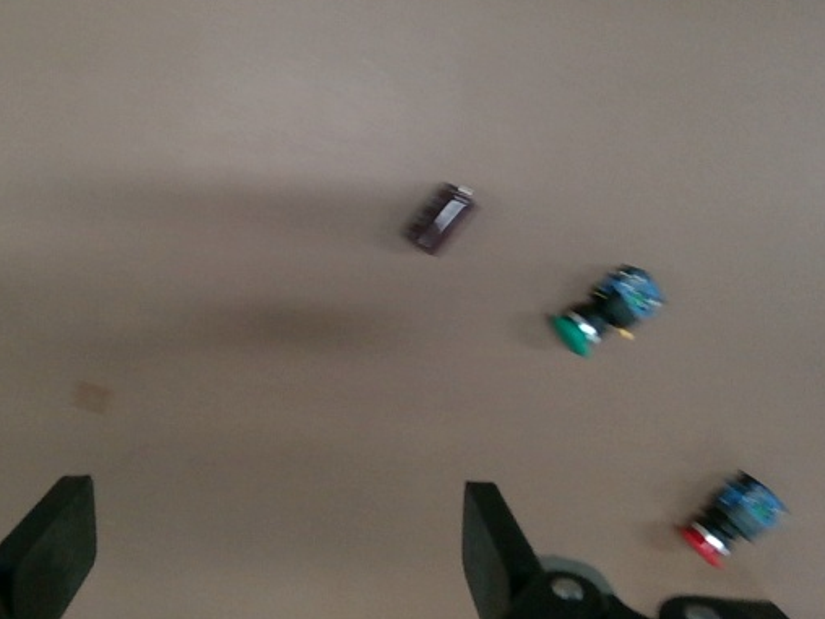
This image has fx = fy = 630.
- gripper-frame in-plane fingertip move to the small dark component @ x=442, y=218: 10.1 centimeters to the right; 5.8 centimeters up
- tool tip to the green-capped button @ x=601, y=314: 39.6 centimeters
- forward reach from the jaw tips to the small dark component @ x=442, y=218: 31.6 centimeters
